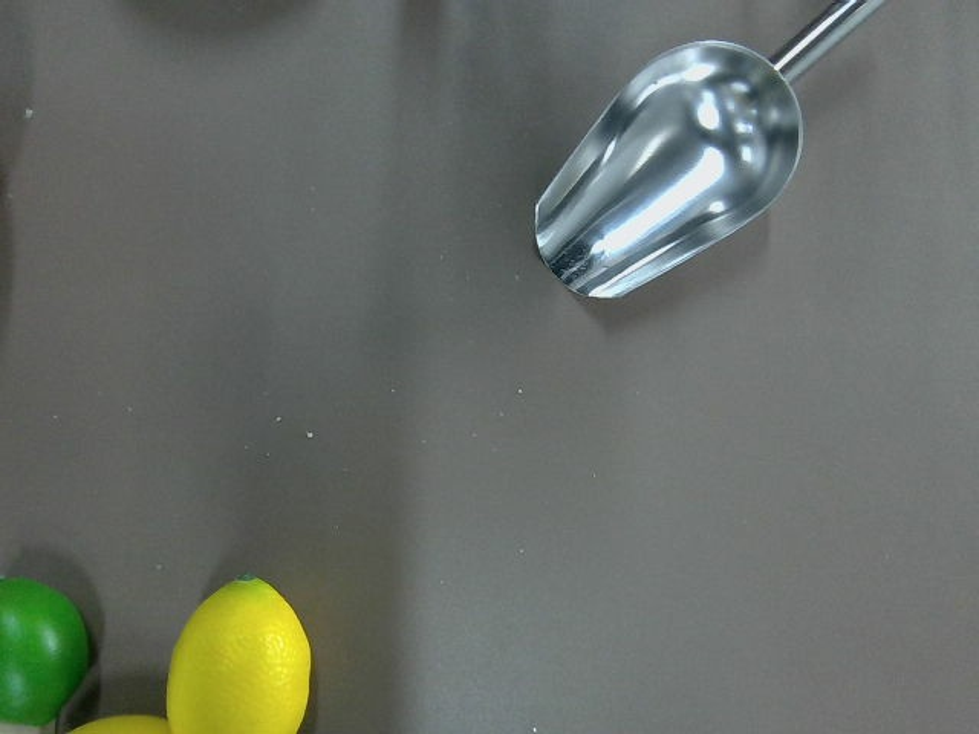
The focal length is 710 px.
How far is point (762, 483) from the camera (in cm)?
38.7
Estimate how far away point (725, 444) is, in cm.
38.9
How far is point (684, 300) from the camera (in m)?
0.396
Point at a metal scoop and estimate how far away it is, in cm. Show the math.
Location: (673, 168)
Opposite edges: (643, 70), (779, 193)
Span in pixels = √((779 - 643)² + (193 - 70)²) = 183 px
True span ≈ 9.5 cm
Distance from the camera = focal length · true span / span in pixels = 710 · 9.5 / 183 = 36.9 cm
